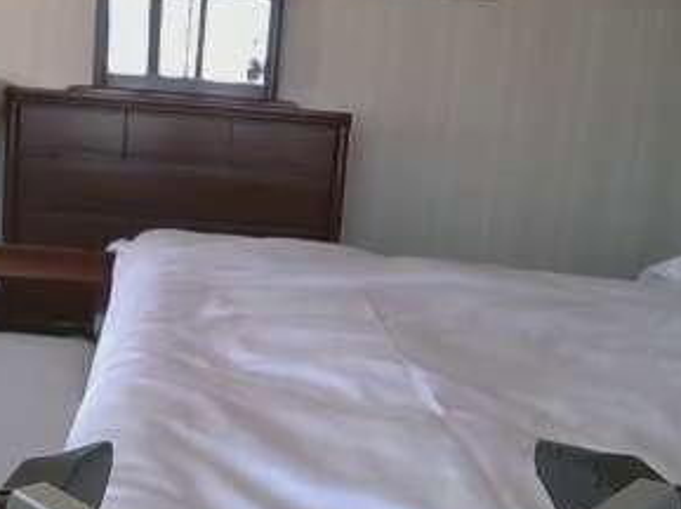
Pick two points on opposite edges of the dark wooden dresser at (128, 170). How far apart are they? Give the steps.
Real size ≈ 112.3 cm
Edges: (8, 167), (343, 177)
Size in the image = √((343 − 8)² + (177 − 167)²) = 335 px
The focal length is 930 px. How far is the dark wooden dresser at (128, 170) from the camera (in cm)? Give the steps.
Distance = focal length × real size ÷ size in the image = 930 × 112.3 ÷ 335 = 311.8 cm
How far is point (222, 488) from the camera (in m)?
0.622
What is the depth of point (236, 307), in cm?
117.1
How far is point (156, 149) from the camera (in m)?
3.118
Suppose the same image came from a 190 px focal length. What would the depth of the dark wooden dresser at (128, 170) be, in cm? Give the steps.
Distance = focal length × real size ÷ size in the image = 190 × 112.3 ÷ 335 = 63.7 cm
